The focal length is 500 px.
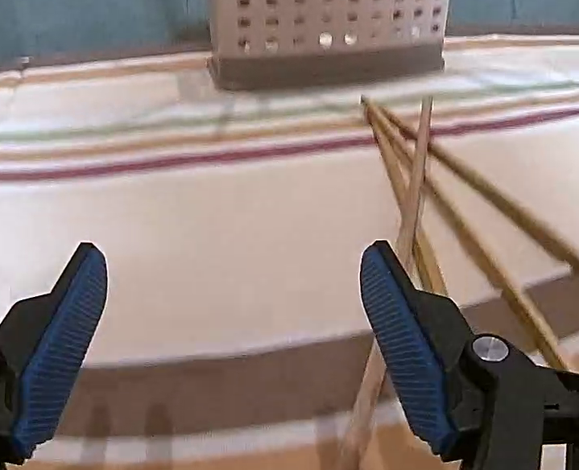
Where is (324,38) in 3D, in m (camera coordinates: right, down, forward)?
(0.026, -0.135, 0.324)

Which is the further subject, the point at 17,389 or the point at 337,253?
the point at 337,253

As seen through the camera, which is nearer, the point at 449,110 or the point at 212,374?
the point at 212,374

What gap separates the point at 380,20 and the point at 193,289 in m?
0.239

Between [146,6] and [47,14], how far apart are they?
0.110m

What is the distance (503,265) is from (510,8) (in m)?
0.524

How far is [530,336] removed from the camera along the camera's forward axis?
17.8 cm

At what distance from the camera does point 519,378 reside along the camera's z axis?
7.7 cm

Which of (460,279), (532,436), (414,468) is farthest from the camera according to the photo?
(460,279)

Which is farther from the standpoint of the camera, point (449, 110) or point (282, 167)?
point (449, 110)

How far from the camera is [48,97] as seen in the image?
1.045 feet

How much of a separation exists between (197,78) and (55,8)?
0.239 metres

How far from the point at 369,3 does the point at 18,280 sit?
0.278 meters

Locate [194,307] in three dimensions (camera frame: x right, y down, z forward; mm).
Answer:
(-36, 29, 189)

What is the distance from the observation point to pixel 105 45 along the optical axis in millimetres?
482

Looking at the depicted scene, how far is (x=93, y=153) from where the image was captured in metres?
0.268

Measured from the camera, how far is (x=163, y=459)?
141 mm

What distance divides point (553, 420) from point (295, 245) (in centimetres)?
15.3

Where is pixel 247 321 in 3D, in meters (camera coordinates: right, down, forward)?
(-0.015, 0.033, 0.185)

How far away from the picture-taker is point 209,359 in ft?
0.561

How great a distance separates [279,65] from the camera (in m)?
0.327

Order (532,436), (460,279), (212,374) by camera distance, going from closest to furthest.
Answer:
(532,436) < (212,374) < (460,279)

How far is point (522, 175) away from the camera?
261 millimetres
